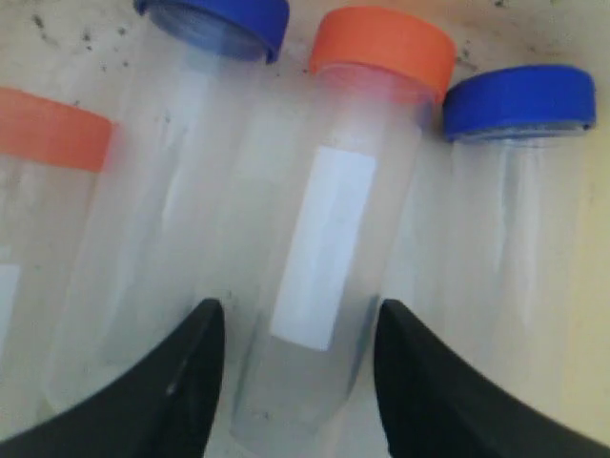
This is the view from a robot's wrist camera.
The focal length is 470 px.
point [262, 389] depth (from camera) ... 11.7 centimeters
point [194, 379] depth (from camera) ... 8.8 centimeters
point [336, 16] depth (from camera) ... 10.6 centimeters
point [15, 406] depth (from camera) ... 12.2 centimeters
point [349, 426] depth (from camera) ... 12.9 centimeters
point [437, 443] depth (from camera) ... 7.9 centimeters
